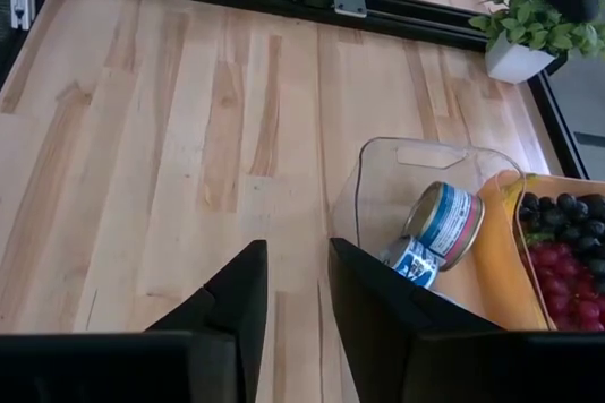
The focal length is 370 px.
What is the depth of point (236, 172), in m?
0.415
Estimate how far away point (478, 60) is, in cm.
58.7
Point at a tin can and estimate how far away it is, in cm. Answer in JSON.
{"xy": [446, 214], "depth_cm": 33.9}
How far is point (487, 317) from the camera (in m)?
0.387
